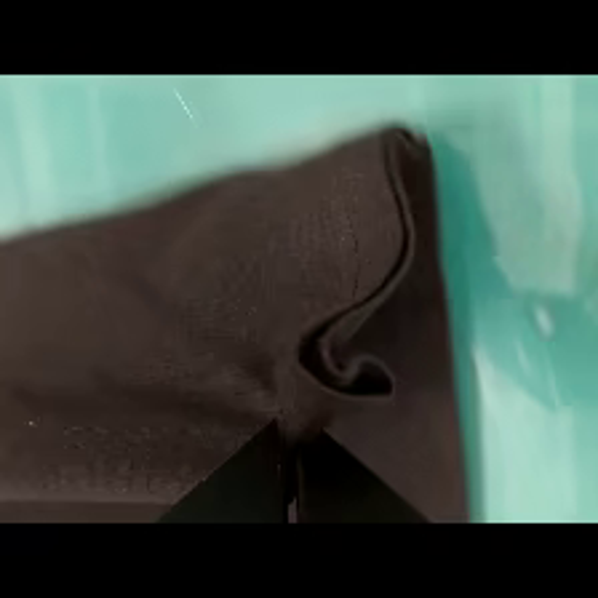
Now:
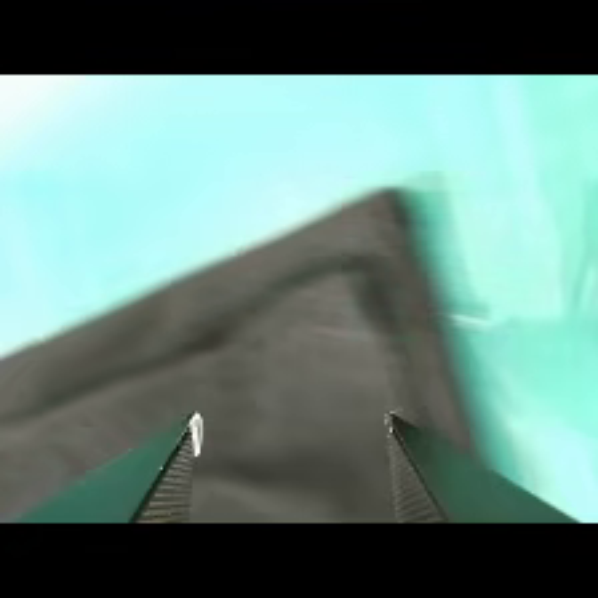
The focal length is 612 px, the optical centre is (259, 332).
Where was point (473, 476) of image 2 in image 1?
on the gripper
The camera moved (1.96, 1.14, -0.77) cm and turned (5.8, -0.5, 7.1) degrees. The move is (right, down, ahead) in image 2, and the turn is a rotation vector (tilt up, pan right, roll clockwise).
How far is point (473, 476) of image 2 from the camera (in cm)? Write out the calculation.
Same point in image 1: it moves with the camera, so can't triangulate
Depth by eye ≈ 14.5 cm
